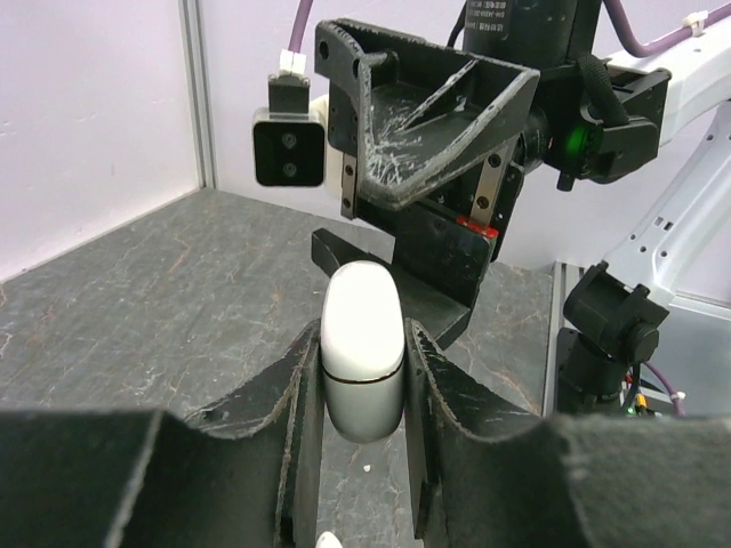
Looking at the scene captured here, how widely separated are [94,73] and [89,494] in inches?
32.56

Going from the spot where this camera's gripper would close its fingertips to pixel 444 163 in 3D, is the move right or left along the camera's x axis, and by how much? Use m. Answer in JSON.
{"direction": "right", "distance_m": 0.023}

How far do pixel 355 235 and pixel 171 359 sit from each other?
0.40 metres

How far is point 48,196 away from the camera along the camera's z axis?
0.66m

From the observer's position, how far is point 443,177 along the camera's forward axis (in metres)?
0.14

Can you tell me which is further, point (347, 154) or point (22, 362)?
point (22, 362)

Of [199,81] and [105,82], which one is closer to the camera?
[105,82]

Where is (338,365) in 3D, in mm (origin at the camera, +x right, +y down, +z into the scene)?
(-8, 22, 110)

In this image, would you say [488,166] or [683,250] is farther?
[683,250]

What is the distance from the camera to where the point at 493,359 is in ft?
1.83

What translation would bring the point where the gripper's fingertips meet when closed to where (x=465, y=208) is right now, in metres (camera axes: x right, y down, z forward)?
(0.045, -0.050, 0.059)

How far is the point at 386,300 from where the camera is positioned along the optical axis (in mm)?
123

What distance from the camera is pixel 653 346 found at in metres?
0.44

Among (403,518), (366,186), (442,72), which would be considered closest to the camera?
(366,186)

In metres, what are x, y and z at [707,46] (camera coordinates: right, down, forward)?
(0.223, -0.153, 0.295)

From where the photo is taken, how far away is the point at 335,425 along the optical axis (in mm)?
122

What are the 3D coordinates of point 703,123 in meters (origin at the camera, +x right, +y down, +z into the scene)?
(0.466, -0.214, 0.623)

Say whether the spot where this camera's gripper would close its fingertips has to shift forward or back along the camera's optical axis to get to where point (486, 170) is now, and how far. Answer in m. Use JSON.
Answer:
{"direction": "forward", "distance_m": 0.041}

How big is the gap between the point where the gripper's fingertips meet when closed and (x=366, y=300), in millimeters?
31

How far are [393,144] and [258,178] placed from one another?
0.468 ft

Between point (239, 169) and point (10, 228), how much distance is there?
1.373ft

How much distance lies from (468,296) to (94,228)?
0.74m

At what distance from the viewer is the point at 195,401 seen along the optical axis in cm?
46.1

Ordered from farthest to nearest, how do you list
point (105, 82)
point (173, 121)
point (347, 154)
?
point (173, 121), point (105, 82), point (347, 154)

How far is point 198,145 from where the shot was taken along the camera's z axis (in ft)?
3.02

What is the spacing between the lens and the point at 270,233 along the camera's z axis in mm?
785

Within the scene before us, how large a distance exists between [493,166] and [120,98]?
29.67 inches
